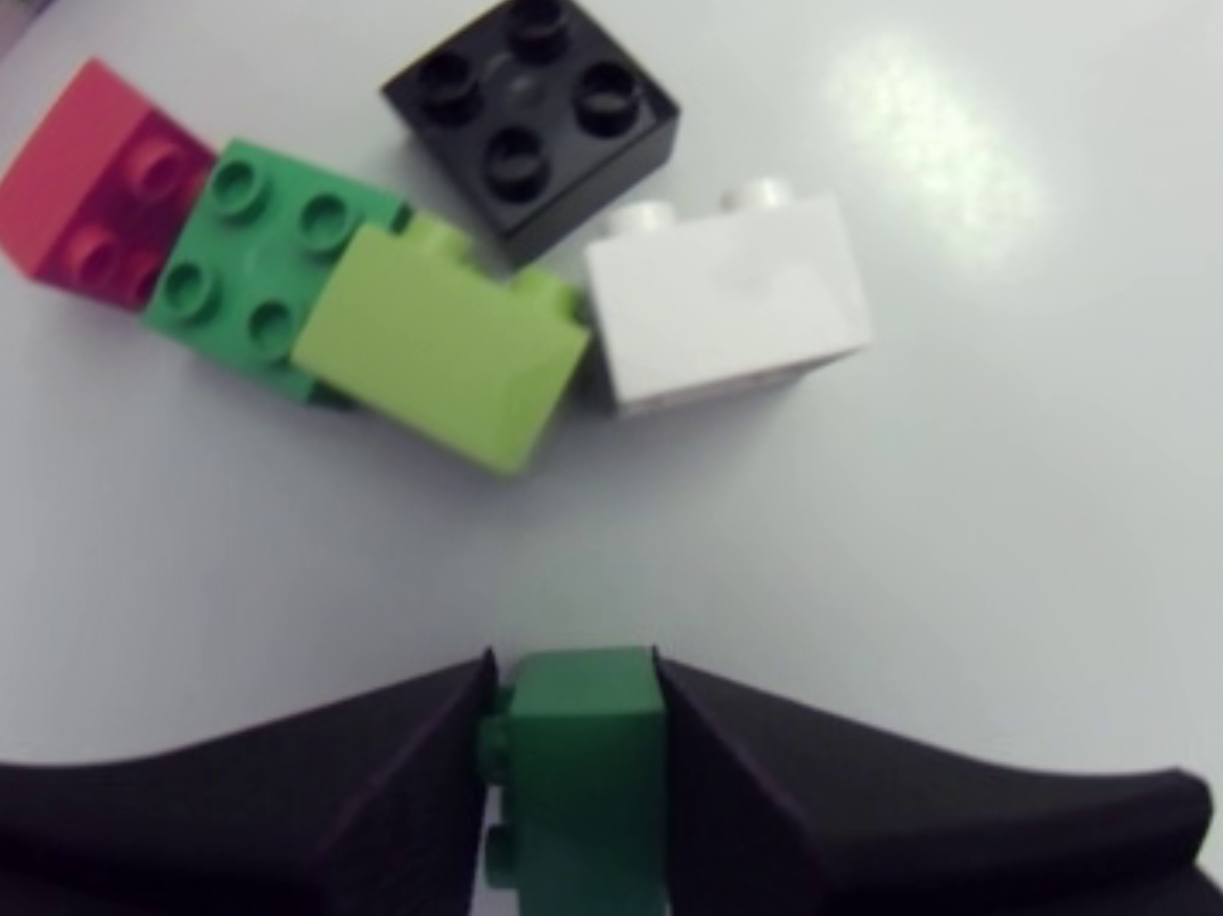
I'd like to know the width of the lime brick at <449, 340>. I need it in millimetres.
20
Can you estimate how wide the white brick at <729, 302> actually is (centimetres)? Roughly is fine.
2
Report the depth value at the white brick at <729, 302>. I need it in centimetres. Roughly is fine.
9
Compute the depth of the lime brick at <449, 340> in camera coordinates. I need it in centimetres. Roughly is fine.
9
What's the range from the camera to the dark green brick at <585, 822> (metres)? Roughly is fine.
0.09
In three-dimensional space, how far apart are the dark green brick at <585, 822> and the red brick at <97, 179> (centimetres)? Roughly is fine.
11
